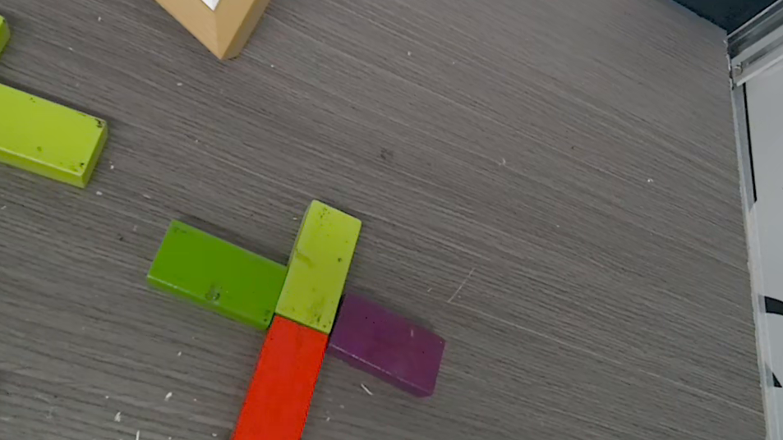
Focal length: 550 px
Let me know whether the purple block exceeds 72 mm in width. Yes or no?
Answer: No.
